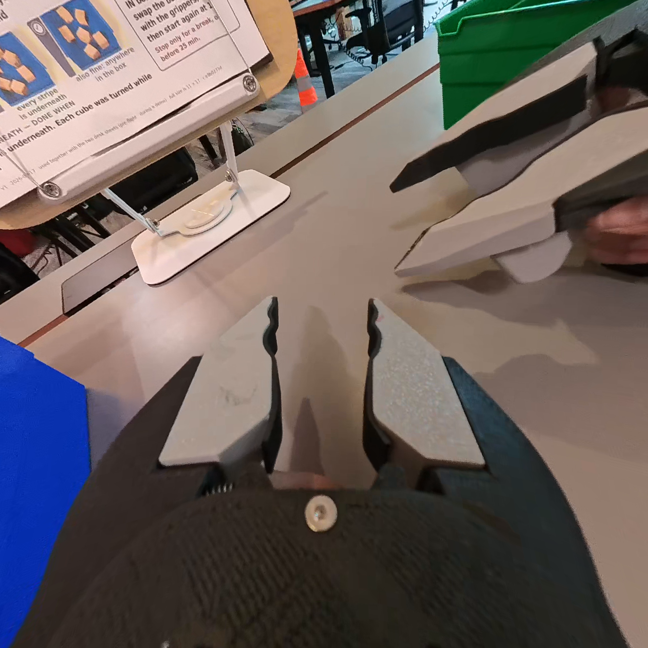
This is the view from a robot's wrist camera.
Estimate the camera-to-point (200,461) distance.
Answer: 0.062 m
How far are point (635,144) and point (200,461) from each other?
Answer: 0.158 m
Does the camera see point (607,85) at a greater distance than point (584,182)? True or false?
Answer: True
